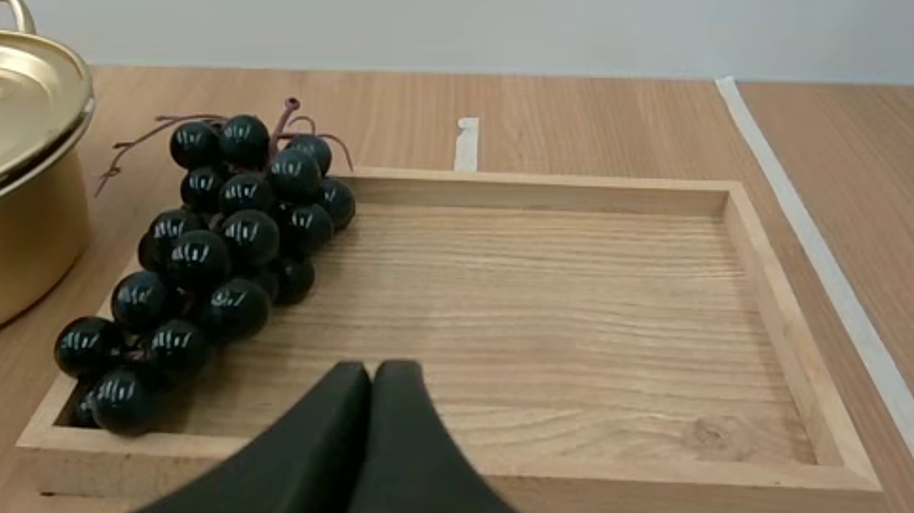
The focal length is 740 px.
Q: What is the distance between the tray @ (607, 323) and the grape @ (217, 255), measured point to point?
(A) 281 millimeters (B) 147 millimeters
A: B
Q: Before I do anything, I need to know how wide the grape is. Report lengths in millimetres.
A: 19 millimeters
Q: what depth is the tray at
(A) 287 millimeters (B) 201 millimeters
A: A
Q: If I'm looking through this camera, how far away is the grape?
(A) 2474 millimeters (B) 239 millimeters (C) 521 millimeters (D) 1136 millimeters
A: B
